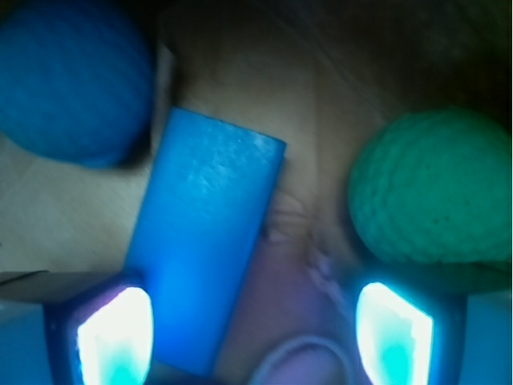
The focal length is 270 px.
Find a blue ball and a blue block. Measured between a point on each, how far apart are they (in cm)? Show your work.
Blue ball: pixel (73, 80), depth ~ 7.7 cm
Blue block: pixel (204, 241), depth ~ 8.8 cm
Difference across the image ~ 6.4 cm
Depth difference = 8.8 - 7.7 = 1.1 cm
Distance = sqrt(difference across the image**2 + depth difference**2) = sqrt(6.4**2 + 1.1**2) = 6.5 cm
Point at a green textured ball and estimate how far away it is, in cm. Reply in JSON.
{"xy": [433, 188], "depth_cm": 7.8}
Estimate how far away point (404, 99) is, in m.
0.109
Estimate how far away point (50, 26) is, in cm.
7.1
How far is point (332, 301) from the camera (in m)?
0.108
